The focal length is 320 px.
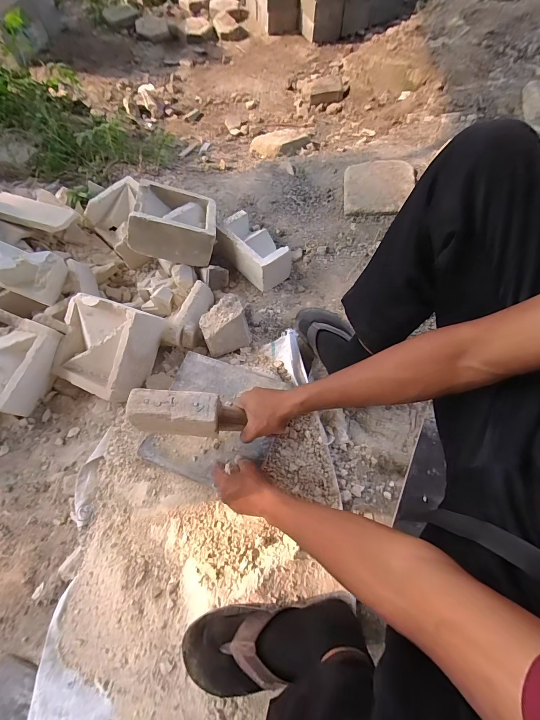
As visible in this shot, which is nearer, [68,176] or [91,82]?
[68,176]

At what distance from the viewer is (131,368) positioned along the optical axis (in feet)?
2.337

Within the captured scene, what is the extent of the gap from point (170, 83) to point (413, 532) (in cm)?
234.8

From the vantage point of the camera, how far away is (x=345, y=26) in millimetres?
2063

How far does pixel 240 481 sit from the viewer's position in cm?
53.1

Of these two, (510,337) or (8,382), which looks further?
(8,382)

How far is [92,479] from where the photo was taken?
2.144ft

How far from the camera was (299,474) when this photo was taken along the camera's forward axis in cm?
62.9

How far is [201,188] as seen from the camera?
107.6cm

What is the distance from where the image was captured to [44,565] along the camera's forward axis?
2.042 feet

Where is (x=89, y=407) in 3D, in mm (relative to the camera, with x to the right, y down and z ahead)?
(-416, 109, 745)

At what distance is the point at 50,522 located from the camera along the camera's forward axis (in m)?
0.652

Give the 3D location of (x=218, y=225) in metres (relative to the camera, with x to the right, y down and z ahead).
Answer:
(-0.135, -0.349, 0.844)

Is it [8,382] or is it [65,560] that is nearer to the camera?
[65,560]

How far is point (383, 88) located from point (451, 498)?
1.893 m

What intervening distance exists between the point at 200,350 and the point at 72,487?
384 millimetres

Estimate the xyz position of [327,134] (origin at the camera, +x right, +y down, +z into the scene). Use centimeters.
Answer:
(27.2, -105.7, 151.9)

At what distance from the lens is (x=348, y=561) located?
1.086ft

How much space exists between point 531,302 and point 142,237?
0.759m

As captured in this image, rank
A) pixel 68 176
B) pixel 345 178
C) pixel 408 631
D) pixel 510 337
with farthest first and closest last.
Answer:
pixel 68 176 → pixel 345 178 → pixel 510 337 → pixel 408 631

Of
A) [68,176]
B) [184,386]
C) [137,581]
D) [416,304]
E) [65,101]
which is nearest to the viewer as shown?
[416,304]

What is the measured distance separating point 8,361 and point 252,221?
2.370 feet

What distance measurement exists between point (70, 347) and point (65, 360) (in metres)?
0.030
